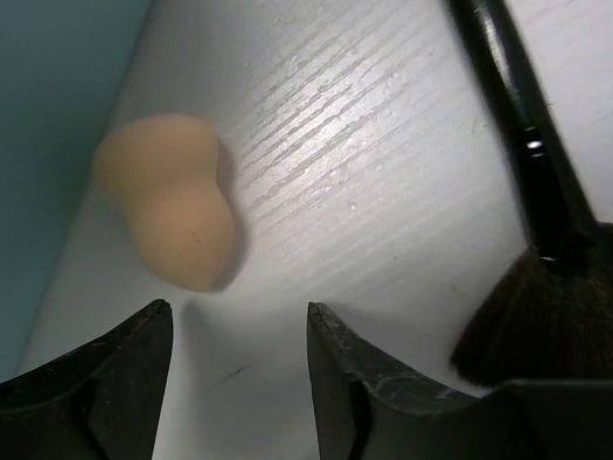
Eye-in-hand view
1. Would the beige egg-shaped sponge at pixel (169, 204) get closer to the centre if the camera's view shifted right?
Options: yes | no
no
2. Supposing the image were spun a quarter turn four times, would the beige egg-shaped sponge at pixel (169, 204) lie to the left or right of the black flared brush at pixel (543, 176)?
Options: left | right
left
